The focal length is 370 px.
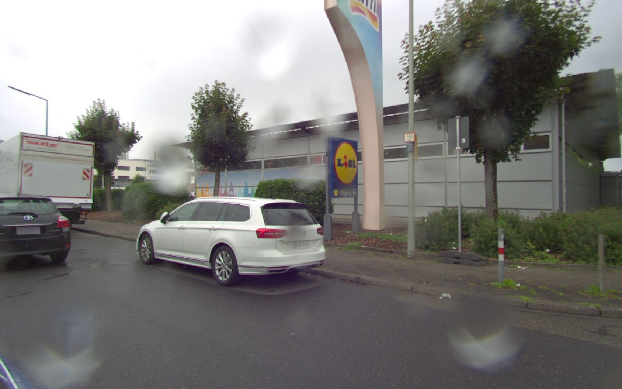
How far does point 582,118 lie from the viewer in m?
18.2

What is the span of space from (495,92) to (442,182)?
23.3 feet

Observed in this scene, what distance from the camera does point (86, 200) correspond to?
48.6 feet

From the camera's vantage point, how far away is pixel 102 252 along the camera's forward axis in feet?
31.4

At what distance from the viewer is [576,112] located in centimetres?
1609

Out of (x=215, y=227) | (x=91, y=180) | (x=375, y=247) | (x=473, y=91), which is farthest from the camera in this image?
(x=91, y=180)

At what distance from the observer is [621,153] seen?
35234 mm

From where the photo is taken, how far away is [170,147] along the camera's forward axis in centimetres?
2707

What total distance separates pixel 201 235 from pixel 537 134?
8430mm

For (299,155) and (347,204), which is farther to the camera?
(299,155)

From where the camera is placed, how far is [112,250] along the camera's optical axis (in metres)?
10.1

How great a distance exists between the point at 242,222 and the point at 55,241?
422 cm

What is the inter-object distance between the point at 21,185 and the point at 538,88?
16.6 metres

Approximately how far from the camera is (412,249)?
9.05 m

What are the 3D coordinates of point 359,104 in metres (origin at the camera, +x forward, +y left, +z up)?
(12.59, -1.66, 2.99)

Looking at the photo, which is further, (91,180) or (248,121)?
(248,121)

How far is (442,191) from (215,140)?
9835 mm

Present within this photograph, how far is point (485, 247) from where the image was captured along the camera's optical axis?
8221 millimetres

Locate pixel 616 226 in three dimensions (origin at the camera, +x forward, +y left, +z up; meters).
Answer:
(7.23, -5.76, -0.57)

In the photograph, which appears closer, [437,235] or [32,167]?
[437,235]

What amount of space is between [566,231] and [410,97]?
4452mm

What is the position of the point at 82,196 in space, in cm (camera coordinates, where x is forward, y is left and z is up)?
(1467, 936, -6)

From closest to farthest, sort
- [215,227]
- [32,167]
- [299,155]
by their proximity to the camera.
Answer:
[215,227], [32,167], [299,155]
